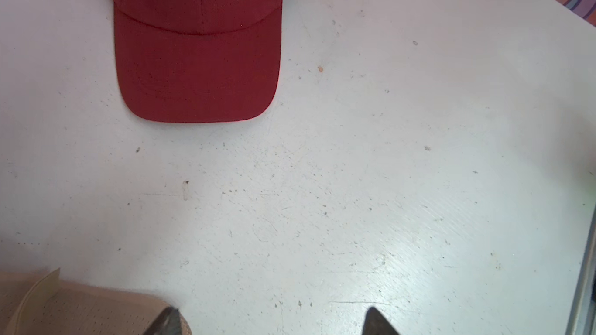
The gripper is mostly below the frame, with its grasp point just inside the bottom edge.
[request] What is the depth gap between the gripper fingertips and the strap at (x=18, y=319), along the approach direction only? Roughly is fine. Reply in plain English.
[reply] In the gripper's forward direction, the gap from the tips to the strap at (x=18, y=319) measures 5 cm.
[request] How far is the strap at (x=18, y=319) displaced sideways from the gripper fingers? Roughly is fine. Reply in plain English.
[reply] The lateral move that lines the hand up with the strap at (x=18, y=319) is 14 cm to the left.
